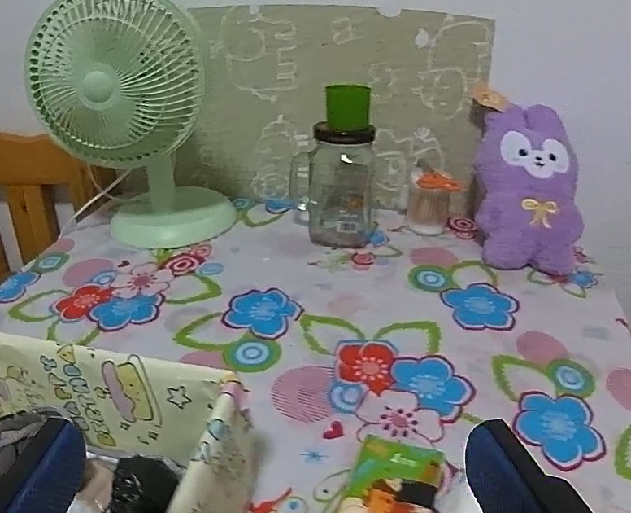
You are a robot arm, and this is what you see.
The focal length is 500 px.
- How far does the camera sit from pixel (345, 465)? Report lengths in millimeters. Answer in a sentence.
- Seen from the camera, pixel (345, 465) lies at a depth of 314 millimetres.
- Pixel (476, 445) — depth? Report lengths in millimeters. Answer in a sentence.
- The camera's distance to pixel (476, 445) comes out to 108 millimetres.
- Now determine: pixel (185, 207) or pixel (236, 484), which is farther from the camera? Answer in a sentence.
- In terms of distance to the camera, between pixel (185, 207) and pixel (236, 484) the larger belongs to pixel (185, 207).
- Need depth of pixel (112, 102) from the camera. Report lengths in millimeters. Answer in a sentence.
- The z-distance from the camera to pixel (112, 102) is 470 millimetres.
